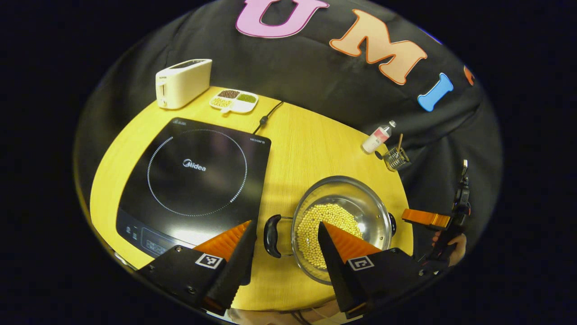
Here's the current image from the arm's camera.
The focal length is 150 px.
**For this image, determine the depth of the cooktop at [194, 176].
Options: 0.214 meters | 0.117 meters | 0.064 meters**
0.214 meters

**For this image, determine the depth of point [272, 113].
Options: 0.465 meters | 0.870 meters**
0.465 meters

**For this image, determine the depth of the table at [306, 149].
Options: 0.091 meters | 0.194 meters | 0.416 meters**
0.416 meters

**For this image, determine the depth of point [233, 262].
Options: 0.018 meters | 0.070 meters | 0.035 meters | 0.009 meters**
0.070 meters

